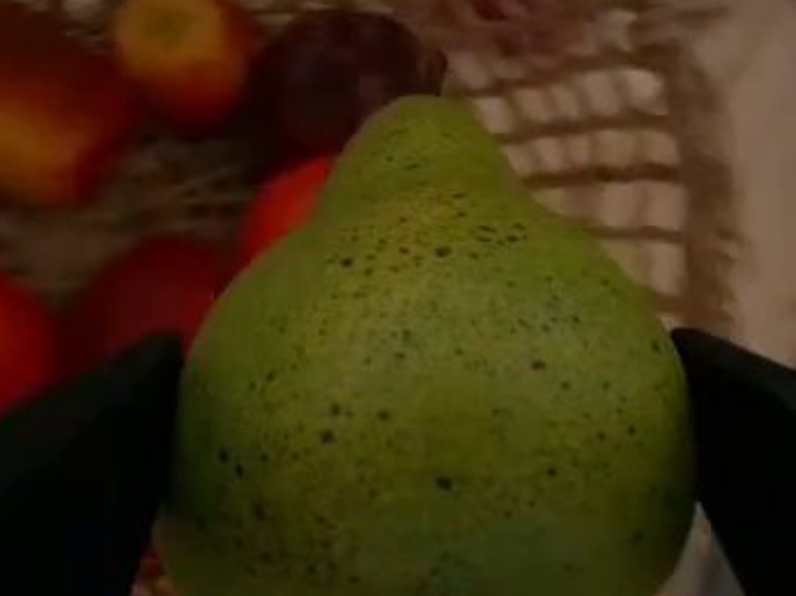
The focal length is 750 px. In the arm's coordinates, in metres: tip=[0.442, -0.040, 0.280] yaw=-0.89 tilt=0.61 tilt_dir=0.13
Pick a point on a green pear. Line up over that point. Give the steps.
Green pear: pixel (429, 385)
Spot straight below the gripper: (435, 371)
Error right in the image: about -0.013 m
Error up in the image: about -0.002 m
Image right, in the arm's axes = (cos(yaw), sin(yaw)) = (cos(-0.89), sin(-0.89)) = (0.629, -0.777)
Image up, in the arm's axes = (-sin(yaw), cos(yaw)) = (0.777, 0.629)
Move = error right * image right + error up * image up = -0.013 * (0.629, -0.777) + (-0.002) * (0.777, 0.629) = (-0.010, 0.009) m
New position = tip + move = (0.442, -0.040) + (-0.010, 0.009) = (0.432, -0.031) m
Distance to move = sqrt((-0.010)^2 + 0.009^2) = 0.013 m
Lined up to begin with (within 0.02 m)? 0.013 < 0.02, so yes
